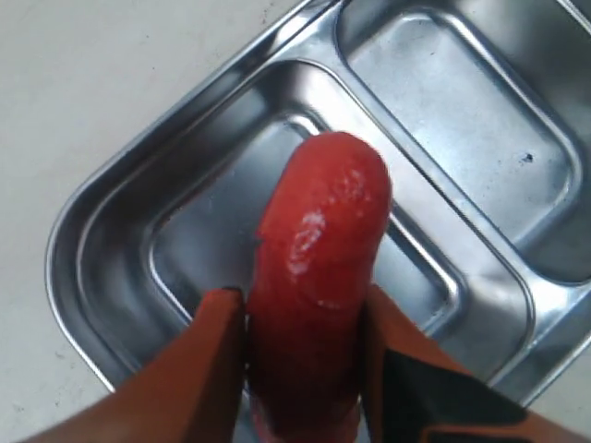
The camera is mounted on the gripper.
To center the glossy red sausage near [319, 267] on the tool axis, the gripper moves 0.3 centimetres right and 2.7 centimetres up.
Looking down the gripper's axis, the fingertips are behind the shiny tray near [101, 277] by 4.3 centimetres.
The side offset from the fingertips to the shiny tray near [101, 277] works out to 7.1 centimetres left.
